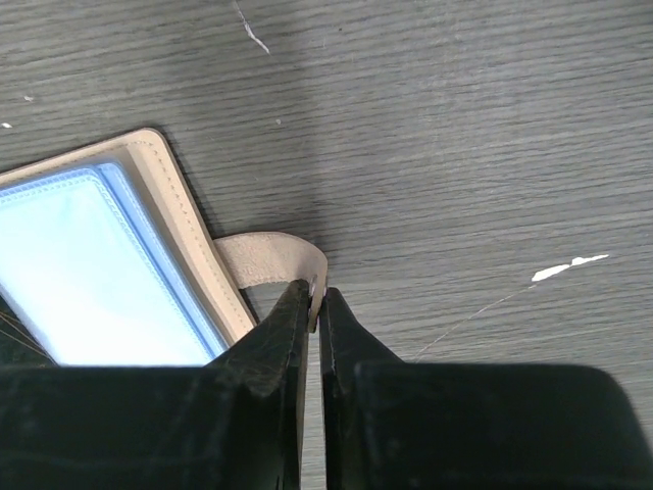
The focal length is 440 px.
The distance from the camera to pixel 268,40 is 0.116 m.
The photo places pixel 625,183 at a depth of 0.142 m.
In camera coordinates, pixel 417,181 has a depth of 0.140 m.
